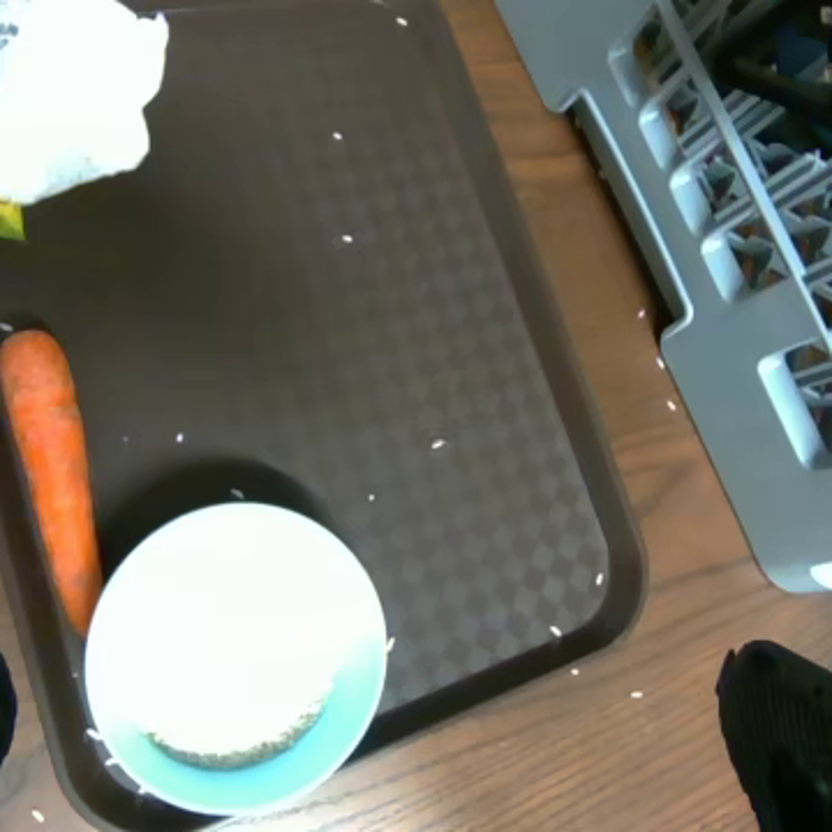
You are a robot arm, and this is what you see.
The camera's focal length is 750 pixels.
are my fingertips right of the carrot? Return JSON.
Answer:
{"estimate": true}
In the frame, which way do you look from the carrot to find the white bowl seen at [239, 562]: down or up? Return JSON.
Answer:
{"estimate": "down"}
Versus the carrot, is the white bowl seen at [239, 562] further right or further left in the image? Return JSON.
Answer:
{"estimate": "right"}
